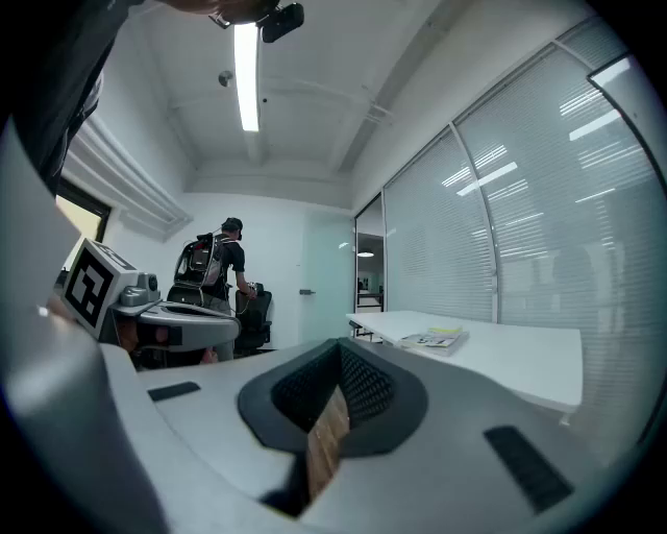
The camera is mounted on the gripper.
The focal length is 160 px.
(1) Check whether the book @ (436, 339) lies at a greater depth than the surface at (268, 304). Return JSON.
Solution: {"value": false}
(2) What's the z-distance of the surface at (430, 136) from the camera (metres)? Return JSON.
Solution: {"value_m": 1.021}
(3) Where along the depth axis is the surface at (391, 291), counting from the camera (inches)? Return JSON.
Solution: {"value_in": 62.0}
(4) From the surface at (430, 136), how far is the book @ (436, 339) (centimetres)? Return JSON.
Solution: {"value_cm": 155.9}
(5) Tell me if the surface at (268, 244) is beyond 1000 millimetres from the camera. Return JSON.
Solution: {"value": true}
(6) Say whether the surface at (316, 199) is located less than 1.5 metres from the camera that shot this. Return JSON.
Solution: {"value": false}
